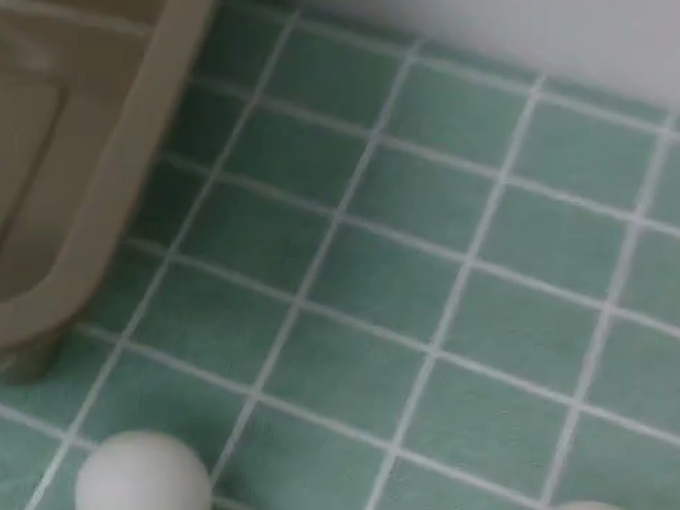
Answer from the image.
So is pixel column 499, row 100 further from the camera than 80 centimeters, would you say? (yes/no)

no

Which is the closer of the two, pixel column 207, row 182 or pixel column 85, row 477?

pixel column 85, row 477

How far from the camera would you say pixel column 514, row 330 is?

44.1 centimeters

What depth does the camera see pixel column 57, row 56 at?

49.7 centimeters

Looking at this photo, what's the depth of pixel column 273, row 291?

44.4 centimeters

